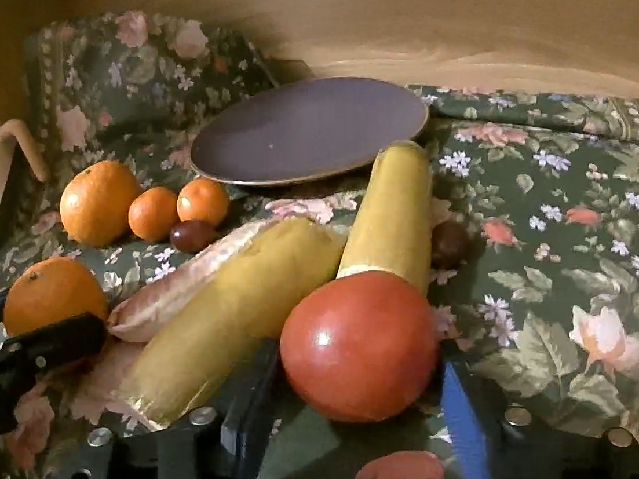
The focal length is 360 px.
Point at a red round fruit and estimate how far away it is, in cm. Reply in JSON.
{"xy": [359, 343], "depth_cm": 9.2}
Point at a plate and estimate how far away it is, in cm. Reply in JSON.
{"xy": [314, 129], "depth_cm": 28.6}
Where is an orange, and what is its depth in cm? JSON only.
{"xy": [98, 197], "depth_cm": 18.9}
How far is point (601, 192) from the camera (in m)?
0.200
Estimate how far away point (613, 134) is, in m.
0.250
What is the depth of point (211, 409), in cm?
7.5
